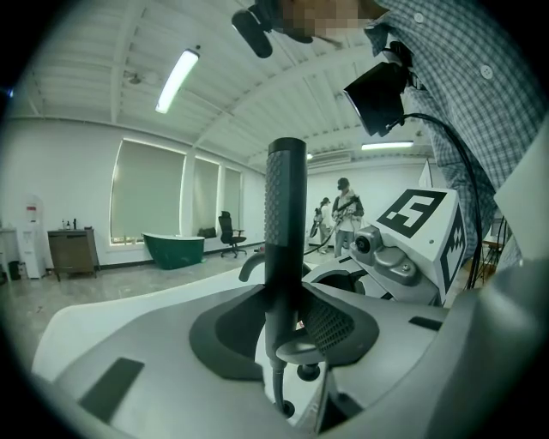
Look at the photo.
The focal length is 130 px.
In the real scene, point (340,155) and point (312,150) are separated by 0.80 m, point to point.
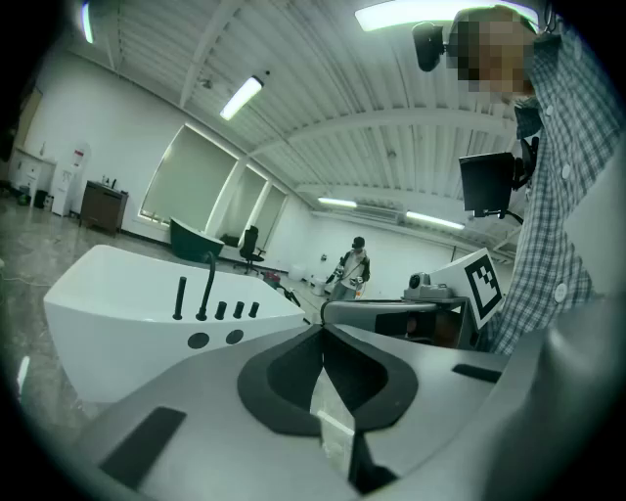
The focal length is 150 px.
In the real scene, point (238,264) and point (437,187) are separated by 4.84 m, point to point.
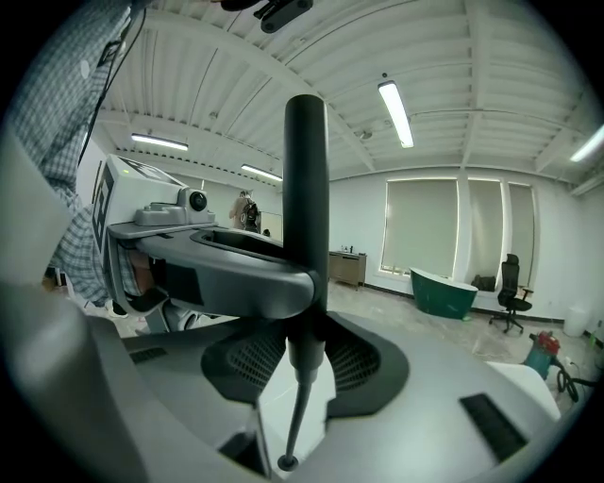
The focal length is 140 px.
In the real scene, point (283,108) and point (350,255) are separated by 3.05 m, point to point.
